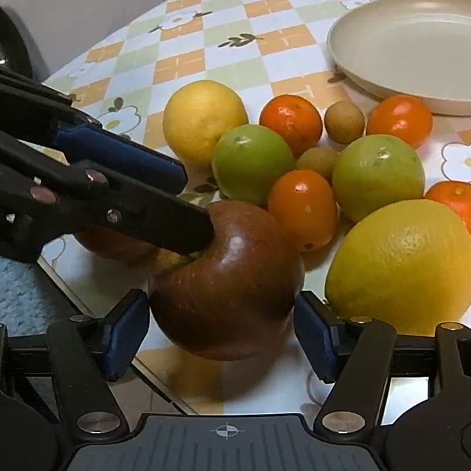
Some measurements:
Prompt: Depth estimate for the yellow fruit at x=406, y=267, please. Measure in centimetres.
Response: It's 13.6 cm away.

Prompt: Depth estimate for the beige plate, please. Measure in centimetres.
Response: It's 28.3 cm away.

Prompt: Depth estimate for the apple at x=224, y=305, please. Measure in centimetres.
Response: It's 12.7 cm away.

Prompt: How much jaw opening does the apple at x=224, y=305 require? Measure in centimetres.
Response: Close to 5.2 cm.

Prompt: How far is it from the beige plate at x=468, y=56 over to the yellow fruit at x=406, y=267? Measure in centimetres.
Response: It's about 24.7 cm.

